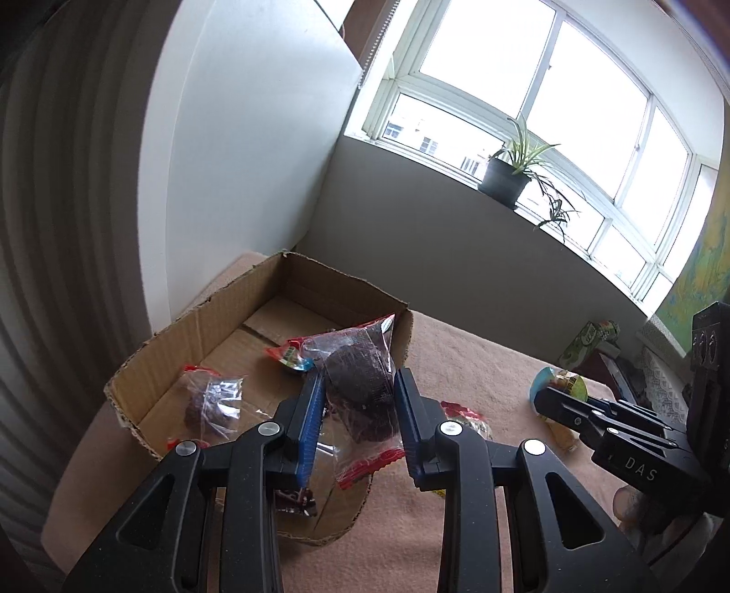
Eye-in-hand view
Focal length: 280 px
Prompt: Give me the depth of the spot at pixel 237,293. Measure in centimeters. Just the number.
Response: 25.4

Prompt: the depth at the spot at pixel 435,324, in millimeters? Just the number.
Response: 422

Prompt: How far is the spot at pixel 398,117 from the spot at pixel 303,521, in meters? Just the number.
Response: 1.614

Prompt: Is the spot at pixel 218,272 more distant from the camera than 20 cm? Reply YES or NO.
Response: YES

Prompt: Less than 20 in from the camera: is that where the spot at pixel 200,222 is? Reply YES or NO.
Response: YES

